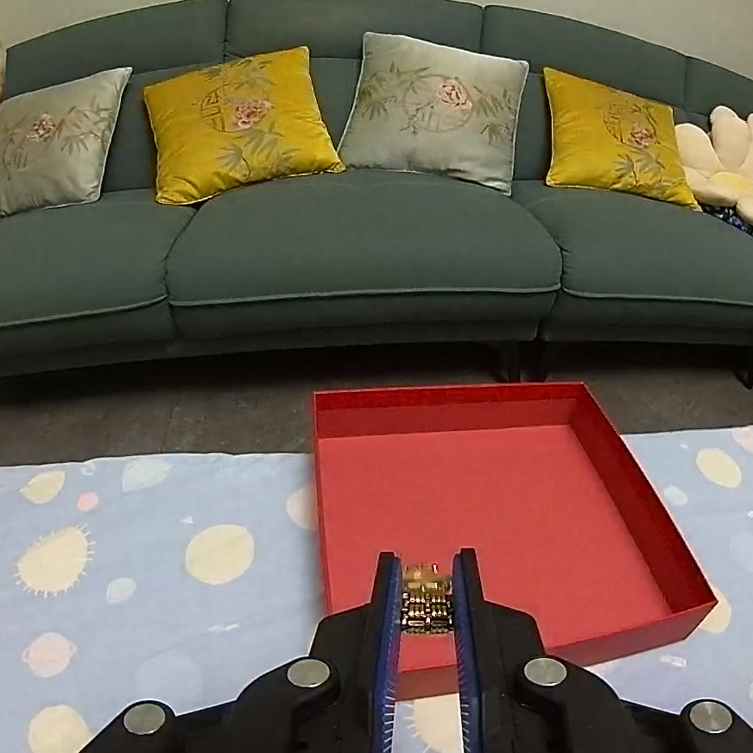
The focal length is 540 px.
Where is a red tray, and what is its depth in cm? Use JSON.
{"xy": [522, 475], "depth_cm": 43.9}
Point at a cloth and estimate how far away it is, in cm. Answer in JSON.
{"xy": [52, 596], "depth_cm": 29.6}
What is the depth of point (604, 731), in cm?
6.4
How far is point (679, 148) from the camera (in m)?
1.241
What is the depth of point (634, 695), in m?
0.295
